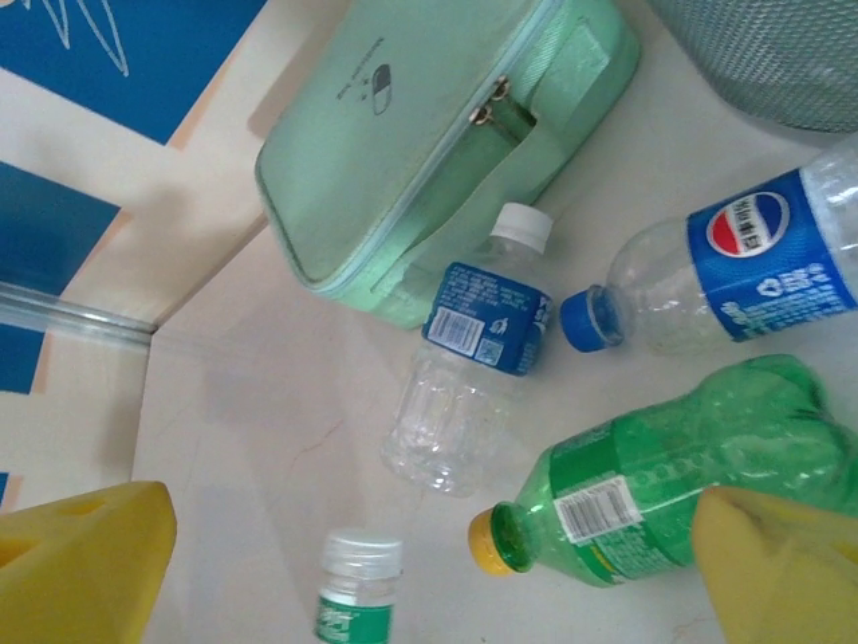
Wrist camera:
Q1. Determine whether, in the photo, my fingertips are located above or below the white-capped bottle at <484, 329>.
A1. Below

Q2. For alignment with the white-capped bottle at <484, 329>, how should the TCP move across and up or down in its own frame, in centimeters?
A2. Right: 2.6 centimeters, down: 4.8 centimeters

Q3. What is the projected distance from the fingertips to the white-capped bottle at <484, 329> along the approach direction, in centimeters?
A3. 16.2 centimeters

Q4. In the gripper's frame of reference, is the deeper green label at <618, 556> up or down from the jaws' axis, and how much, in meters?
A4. Down: 0.095 meters

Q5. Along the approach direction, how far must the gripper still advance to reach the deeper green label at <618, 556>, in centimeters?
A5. 6.9 centimeters

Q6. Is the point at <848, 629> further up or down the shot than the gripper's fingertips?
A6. Down

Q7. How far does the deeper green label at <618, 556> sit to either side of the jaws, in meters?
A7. Right: 0.071 meters

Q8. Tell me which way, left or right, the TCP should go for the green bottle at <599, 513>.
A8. Right

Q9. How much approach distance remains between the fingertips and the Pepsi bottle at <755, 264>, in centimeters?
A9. 10.6 centimeters

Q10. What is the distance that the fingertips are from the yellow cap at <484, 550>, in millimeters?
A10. 170 millimeters

